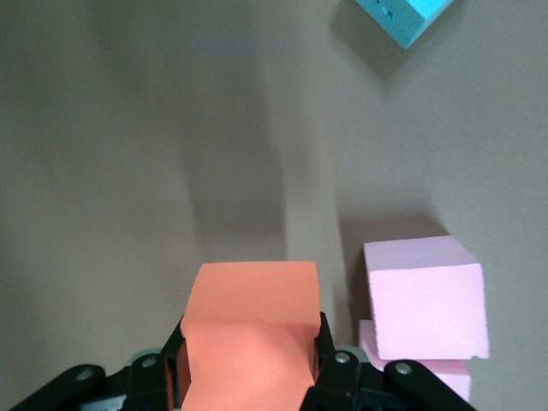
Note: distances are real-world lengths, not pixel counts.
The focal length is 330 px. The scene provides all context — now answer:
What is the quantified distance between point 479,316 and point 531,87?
15.3 centimetres

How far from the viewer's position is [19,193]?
302mm

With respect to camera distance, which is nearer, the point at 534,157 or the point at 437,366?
the point at 437,366

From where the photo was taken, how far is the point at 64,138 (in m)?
0.28

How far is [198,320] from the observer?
131 mm

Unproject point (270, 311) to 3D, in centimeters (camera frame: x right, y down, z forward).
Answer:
(-0.2, 4.3, 13.7)

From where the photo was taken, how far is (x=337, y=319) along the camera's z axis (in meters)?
0.27

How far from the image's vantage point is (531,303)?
241mm

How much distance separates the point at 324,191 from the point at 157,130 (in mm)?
144

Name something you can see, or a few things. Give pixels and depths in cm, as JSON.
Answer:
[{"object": "orange block", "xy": [253, 300], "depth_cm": 14.5}]

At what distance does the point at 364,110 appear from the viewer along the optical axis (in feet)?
0.78

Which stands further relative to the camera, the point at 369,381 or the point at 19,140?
the point at 19,140

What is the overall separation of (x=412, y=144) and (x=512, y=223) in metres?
0.09

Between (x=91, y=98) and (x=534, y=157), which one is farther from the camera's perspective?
(x=91, y=98)

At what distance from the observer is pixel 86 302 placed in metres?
0.31

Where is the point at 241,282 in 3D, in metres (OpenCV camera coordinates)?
(-0.017, 0.037, 0.160)

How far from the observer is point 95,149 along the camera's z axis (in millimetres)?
281

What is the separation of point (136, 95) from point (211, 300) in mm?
197
